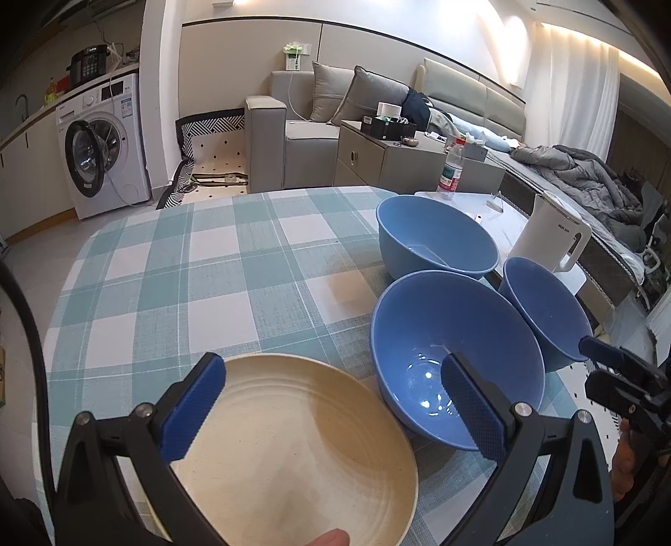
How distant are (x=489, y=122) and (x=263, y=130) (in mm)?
2537

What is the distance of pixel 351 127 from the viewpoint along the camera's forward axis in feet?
3.063

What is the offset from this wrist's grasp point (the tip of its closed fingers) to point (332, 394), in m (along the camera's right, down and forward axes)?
(-0.001, 0.058, 0.063)

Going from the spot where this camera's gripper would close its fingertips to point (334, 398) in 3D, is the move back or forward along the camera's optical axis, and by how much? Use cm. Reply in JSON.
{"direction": "forward", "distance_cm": 6.3}

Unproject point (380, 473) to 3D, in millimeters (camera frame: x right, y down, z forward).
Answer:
(36, 148, 152)

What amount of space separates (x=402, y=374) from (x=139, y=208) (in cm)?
166.2

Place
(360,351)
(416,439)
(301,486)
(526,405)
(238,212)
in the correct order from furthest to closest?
1. (238,212)
2. (360,351)
3. (416,439)
4. (301,486)
5. (526,405)

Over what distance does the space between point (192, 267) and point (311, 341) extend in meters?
0.194

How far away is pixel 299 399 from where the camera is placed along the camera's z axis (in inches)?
7.70

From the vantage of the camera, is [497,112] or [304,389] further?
[497,112]

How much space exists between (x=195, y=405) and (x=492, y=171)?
129.5 cm

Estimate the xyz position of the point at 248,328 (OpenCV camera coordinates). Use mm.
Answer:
(-90, 53, 261)

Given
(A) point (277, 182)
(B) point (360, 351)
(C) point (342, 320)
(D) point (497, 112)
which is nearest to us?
(B) point (360, 351)

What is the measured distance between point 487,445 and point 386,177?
0.876 metres

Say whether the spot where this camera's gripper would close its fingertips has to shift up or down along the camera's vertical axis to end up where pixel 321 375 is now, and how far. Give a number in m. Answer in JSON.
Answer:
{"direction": "down", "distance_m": 0.042}

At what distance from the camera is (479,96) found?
185.5 cm

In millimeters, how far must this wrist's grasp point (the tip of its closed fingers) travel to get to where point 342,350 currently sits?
134

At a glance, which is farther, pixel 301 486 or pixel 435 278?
pixel 435 278

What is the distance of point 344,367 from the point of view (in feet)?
0.801

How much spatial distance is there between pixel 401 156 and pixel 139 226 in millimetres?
786

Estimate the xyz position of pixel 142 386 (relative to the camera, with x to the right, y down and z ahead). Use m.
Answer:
(-0.191, 0.107, 0.187)

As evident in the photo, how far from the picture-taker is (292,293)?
0.305 m

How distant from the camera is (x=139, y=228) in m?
0.365

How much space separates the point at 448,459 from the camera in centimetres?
17.7

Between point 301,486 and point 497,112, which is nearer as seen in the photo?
point 301,486

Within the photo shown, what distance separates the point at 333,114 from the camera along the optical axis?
1503mm

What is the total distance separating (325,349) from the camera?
0.256 m
